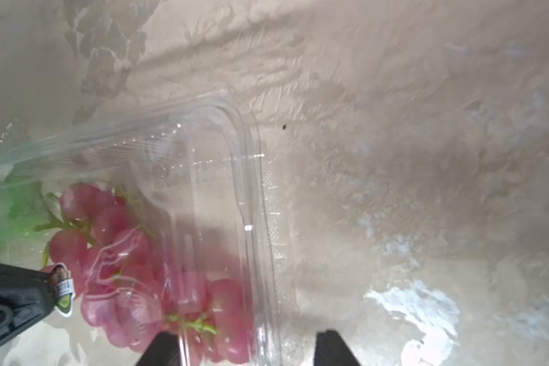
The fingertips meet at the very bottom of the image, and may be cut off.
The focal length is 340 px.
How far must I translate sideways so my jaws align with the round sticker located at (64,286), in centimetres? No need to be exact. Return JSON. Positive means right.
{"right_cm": -9}
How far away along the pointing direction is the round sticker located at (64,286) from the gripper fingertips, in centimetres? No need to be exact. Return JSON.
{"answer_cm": 6}
